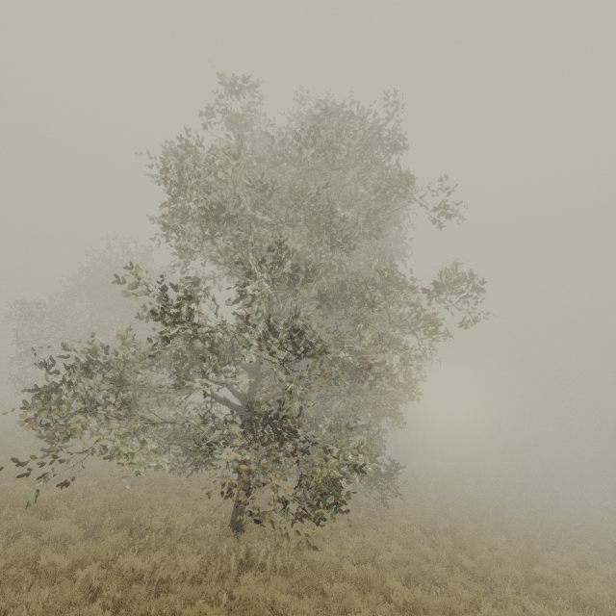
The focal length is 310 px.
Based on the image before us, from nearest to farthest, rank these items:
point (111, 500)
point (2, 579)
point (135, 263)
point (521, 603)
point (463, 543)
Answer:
point (2, 579)
point (521, 603)
point (111, 500)
point (463, 543)
point (135, 263)

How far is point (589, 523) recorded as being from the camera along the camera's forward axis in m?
21.1

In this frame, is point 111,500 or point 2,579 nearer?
point 2,579

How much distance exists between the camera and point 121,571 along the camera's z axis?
614 cm

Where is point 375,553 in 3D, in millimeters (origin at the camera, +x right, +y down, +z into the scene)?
(2138, 7747, 9703)

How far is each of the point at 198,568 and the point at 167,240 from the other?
7.22 metres

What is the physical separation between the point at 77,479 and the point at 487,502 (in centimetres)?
2784

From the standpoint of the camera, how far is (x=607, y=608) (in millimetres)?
7395

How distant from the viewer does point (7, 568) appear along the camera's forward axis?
5.73m

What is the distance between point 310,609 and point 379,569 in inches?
139

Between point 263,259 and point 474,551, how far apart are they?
42.4 feet

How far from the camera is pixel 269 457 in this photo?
671 centimetres

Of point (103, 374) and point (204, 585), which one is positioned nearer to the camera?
point (204, 585)

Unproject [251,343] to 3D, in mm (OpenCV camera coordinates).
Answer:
(-1214, 757, 6641)

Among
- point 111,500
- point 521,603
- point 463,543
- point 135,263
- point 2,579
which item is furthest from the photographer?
point 135,263

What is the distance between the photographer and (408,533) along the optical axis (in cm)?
1338

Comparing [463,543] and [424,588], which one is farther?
[463,543]

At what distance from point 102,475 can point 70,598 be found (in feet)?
33.1

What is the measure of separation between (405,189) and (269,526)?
38.2 feet

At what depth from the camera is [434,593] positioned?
7414 millimetres

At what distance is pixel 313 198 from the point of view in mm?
7711

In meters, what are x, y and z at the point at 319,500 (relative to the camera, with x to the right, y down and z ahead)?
(0.27, 4.79, 7.64)

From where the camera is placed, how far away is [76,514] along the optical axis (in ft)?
29.8
